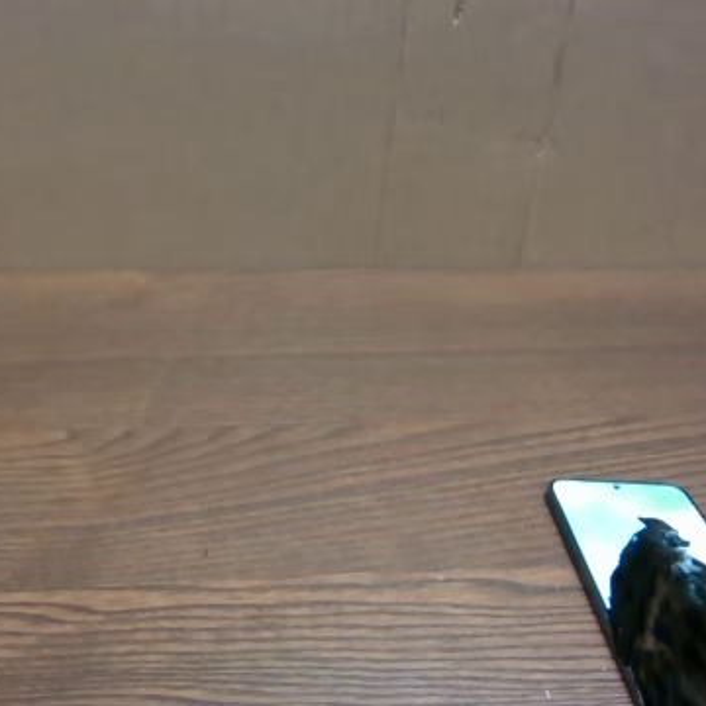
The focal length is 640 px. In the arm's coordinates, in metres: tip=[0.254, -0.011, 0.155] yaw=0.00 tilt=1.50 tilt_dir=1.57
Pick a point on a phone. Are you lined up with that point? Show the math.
Phone: pixel (599, 508)
Where the gripper would land, going straight down: below the picture
Error right in the picture ≈ 0.177 m
Error up in the picture ≈ 0.181 m
Picture right, in the arm's axes = (cos(yaw), sin(yaw)) = (cos(0.00), sin(0.00)) = (1.000, 0.000)
Picture up, in the arm's axes = (-sin(yaw), cos(yaw)) = (0.000, 1.000)
Move = error right * picture right + error up * picture up = 0.177 * (1.000, 0.000) + 0.181 * (0.000, 1.000) = (0.177, 0.181) m
Goal = tip + move = (0.254, -0.011) + (0.177, 0.181) = (0.431, 0.170) m
Distance to move = sqrt(0.177^2 + 0.181^2) = 0.253 m
Lined up (within 0.02 m)? 0.253 >= 0.02, so no
